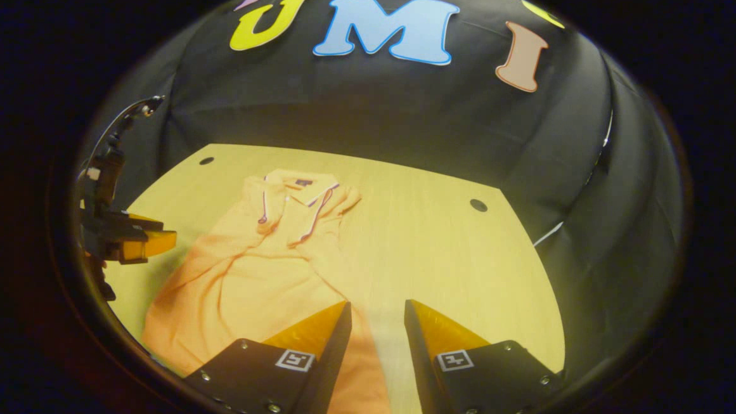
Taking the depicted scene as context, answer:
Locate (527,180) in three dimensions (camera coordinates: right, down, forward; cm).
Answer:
(51.5, -10.7, 50.6)

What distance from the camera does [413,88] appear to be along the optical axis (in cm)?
43.6

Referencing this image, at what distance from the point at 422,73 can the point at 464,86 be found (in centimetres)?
11.7

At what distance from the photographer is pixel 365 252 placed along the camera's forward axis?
12.46 inches

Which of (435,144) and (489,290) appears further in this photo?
(435,144)

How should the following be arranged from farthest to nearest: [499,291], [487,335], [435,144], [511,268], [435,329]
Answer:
1. [435,144]
2. [511,268]
3. [499,291]
4. [487,335]
5. [435,329]

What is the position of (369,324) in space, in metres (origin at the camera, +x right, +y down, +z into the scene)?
(-0.001, 0.163, 0.212)

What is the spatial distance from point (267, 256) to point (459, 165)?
591mm

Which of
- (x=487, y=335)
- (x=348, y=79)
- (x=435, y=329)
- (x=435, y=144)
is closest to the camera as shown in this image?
(x=435, y=329)

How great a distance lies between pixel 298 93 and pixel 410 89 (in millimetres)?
318

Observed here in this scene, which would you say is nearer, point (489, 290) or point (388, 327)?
point (388, 327)

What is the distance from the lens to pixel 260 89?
0.484 m

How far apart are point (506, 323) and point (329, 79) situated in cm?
72.6

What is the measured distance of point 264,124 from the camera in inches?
22.64

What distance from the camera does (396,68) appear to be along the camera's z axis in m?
0.400

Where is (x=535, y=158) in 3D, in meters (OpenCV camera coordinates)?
(0.519, -0.182, 0.460)

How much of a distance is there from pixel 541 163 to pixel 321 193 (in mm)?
647

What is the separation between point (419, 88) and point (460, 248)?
0.451 meters

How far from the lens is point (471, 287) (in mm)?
274

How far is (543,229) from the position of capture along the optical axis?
1.630 feet

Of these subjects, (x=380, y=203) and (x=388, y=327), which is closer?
(x=388, y=327)

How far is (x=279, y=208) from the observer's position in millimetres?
367

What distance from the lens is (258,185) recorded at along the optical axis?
1.299 feet
